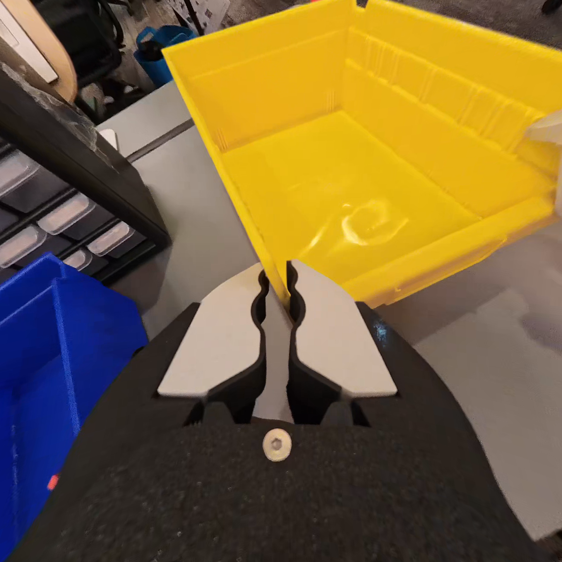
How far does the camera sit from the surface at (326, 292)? 3.9 in
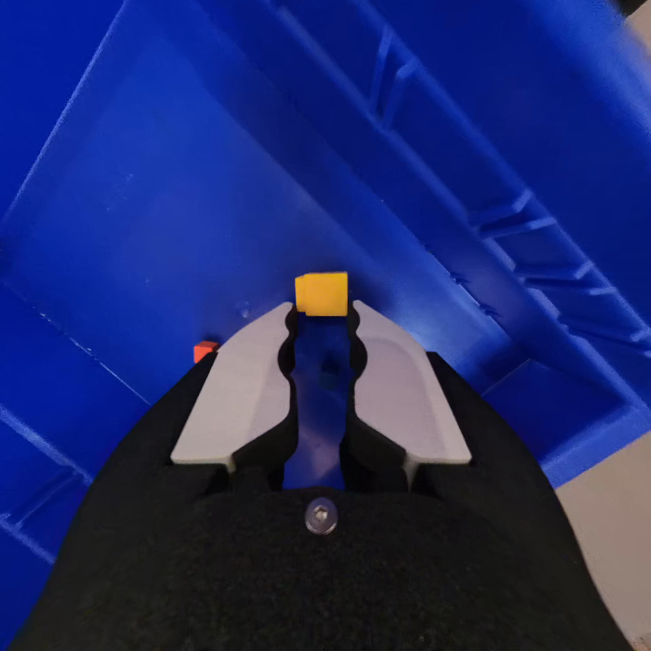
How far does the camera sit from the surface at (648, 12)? 4.4 in
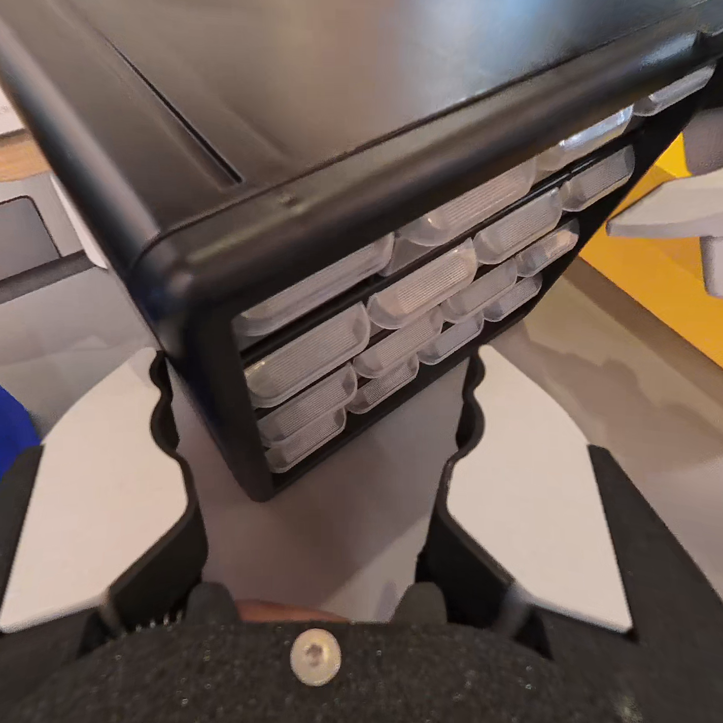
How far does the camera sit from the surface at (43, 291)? 12.2 in
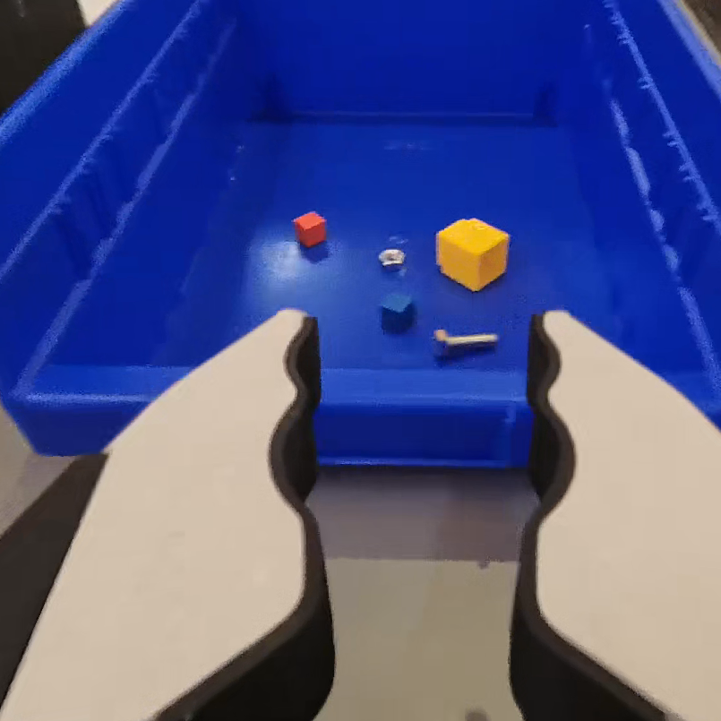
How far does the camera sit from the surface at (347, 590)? 8.4 in
